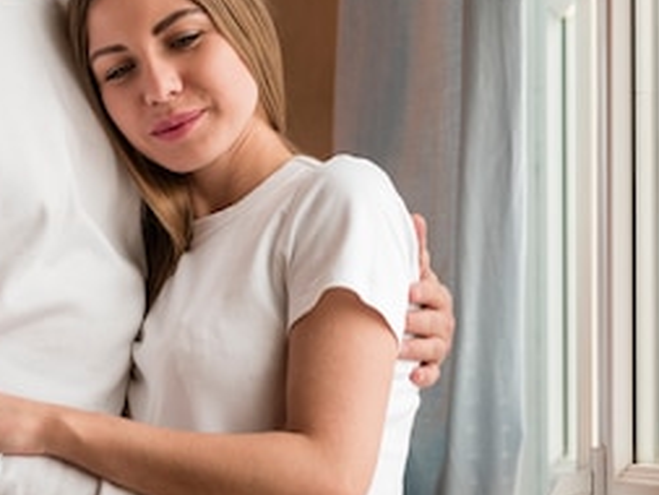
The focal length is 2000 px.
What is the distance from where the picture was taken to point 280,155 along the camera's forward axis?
81.5 inches

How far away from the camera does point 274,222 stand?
1942 millimetres

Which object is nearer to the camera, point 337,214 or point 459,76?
point 337,214

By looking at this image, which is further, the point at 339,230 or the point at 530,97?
the point at 530,97

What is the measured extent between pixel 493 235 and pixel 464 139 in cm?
11

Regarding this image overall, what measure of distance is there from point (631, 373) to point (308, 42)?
1327 mm

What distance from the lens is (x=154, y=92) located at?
6.47 ft

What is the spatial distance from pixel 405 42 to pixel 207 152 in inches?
23.3

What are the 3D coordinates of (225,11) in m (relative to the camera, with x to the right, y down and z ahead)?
(-0.10, -0.24, 2.00)

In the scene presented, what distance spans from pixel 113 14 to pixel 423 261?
1.36ft

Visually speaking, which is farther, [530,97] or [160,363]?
[530,97]

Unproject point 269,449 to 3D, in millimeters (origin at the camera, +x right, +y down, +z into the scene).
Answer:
(-54, 181, 1806)

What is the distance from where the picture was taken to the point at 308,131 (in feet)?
11.1

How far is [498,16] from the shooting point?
216cm

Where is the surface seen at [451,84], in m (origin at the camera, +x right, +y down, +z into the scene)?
(0.14, -0.19, 2.33)

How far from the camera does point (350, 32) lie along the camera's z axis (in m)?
2.62

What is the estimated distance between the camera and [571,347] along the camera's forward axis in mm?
2623

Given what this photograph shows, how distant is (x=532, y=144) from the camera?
2.34 m

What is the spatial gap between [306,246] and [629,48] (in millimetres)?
494

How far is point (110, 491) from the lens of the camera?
1.82 metres

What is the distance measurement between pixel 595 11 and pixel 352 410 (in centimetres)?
78
